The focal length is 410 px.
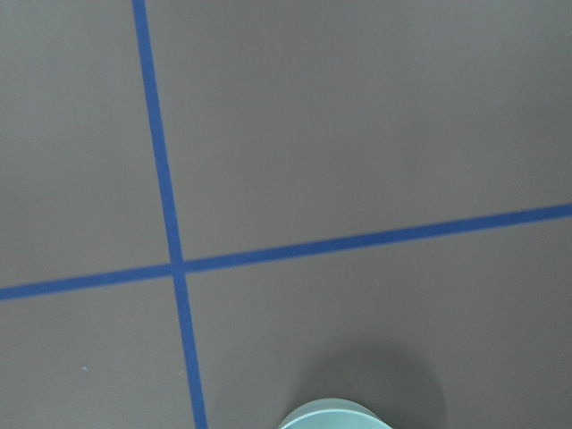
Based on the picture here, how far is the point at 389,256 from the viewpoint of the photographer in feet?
1.110

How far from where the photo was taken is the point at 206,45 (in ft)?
1.123

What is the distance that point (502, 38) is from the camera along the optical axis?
33.6cm

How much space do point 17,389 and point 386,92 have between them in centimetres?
39.6

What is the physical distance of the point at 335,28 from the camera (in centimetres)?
33.9

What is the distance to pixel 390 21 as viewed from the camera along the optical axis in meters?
0.338

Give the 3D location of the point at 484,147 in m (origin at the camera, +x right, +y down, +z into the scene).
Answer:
(0.161, -0.056, 0.336)

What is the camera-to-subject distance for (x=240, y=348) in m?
0.343

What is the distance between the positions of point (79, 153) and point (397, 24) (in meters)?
0.283

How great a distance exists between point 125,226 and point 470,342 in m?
0.298

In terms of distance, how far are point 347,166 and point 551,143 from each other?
166 millimetres

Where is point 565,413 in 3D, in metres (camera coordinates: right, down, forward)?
(0.226, 0.159, 0.333)

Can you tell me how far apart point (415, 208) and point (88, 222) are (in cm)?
27.0

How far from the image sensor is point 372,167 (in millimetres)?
339

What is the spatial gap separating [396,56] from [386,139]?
0.224ft

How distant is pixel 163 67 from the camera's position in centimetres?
34.3

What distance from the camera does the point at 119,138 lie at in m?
0.345

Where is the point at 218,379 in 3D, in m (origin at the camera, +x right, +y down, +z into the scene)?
(-0.056, 0.135, 0.344)
